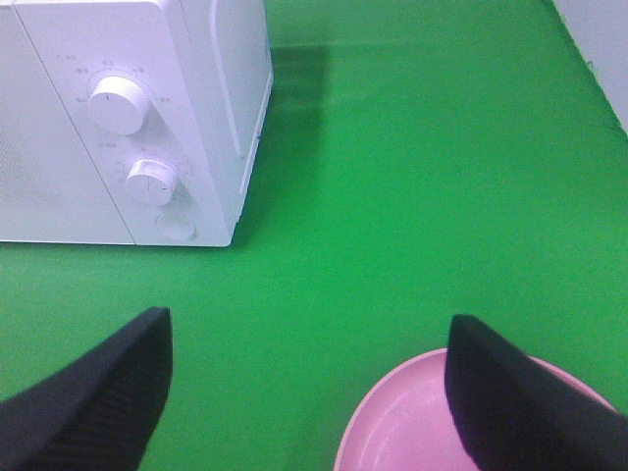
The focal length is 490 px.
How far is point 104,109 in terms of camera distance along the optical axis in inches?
13.22

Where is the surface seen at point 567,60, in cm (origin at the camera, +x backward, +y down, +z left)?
(-64.8, -20.6, -33.1)

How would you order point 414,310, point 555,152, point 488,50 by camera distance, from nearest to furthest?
1. point 414,310
2. point 555,152
3. point 488,50

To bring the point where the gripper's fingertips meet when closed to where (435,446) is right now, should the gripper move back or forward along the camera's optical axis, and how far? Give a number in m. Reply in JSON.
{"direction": "forward", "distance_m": 0.224}

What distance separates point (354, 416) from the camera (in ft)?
1.12

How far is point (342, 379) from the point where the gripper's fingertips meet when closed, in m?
0.28

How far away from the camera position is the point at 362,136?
57.6cm

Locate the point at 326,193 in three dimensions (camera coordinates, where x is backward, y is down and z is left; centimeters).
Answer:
(-51.8, -2.5, -1.3)

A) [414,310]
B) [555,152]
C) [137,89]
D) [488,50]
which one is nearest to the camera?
[137,89]

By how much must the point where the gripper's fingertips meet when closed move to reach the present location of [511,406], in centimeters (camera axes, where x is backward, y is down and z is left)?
(2.8, 0.4, -3.7)

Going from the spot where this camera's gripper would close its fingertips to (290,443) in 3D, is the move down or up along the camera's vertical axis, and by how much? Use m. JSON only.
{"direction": "down", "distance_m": 0.130}

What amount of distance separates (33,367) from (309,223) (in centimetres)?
26.8

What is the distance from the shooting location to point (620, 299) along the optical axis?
416 millimetres

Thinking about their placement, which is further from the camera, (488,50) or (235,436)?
(488,50)

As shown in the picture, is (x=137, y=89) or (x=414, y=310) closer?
(x=137, y=89)

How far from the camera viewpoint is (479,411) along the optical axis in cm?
10.4

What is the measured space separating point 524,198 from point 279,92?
1.080 ft

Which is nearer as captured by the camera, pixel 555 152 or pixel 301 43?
pixel 555 152

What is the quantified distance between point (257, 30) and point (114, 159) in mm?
249

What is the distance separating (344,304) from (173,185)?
17.6 cm

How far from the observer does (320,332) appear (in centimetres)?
41.1

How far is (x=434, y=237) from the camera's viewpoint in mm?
471

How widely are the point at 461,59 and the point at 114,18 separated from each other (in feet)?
1.62

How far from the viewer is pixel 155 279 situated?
17.99 inches

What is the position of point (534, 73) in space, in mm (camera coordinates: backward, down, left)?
(-635, -186, -282)

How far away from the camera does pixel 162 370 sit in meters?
0.11

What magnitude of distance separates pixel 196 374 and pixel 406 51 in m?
0.51
